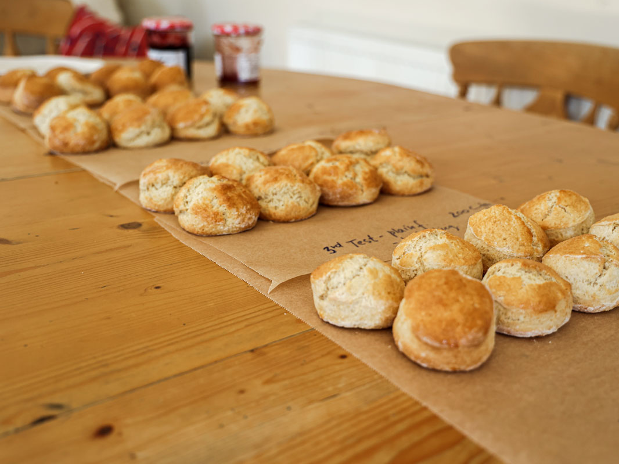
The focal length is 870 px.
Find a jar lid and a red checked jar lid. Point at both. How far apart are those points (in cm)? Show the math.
Jar lid: at (167, 23), depth ≈ 122.9 cm
Red checked jar lid: at (236, 29), depth ≈ 122.1 cm
Gap in the image plane ≈ 9.7 cm
Depth gap = 122.9 - 122.1 = 0.8 cm
Total distance = √(gap in the image plane² + depth gap²) = √(9.7² + 0.8²) = 9.7 cm
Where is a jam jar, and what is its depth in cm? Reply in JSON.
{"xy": [237, 54], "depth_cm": 127.7}
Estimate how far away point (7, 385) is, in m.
0.674
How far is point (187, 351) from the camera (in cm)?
70.3
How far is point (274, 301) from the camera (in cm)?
75.5
